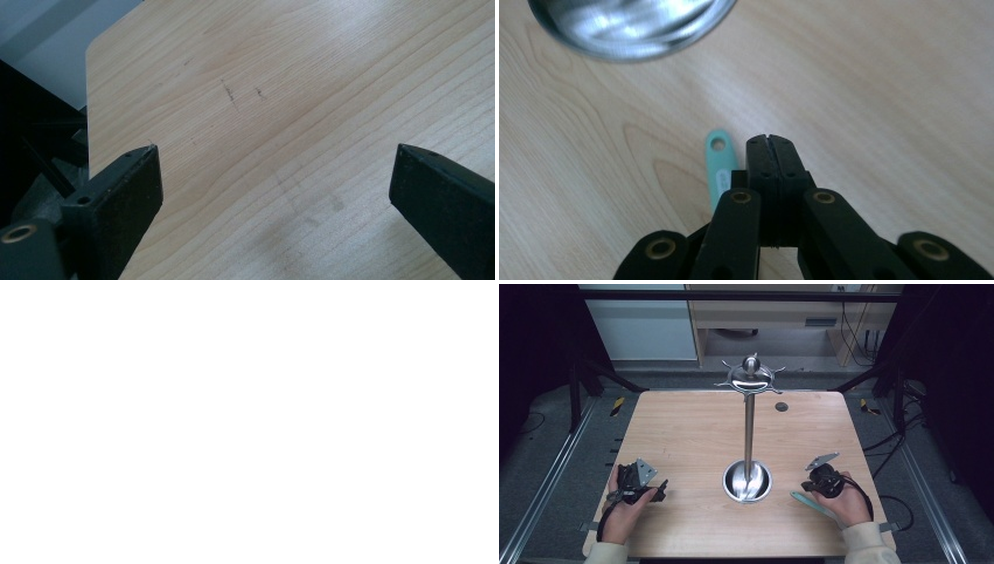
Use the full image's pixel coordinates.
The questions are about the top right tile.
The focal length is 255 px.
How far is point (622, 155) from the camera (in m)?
0.139
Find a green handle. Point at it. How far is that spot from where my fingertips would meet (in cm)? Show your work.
Where the fingertips would meet: pixel (766, 154), depth ≈ 11.2 cm
Green handle: pixel (718, 167), depth ≈ 13.1 cm
Ahead = object depth - fingertip depth = 13.1 - 11.2 = 1.9 cm
Right of the fingertips ≈ -2.3 cm
Down from the fingertips ≈ 0.8 cm
Distance = √(ahead² + right² + down²) = √(1.9² + (-2.3)² + 0.8²) = 3.1 cm
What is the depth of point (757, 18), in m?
0.160
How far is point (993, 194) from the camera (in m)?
0.132
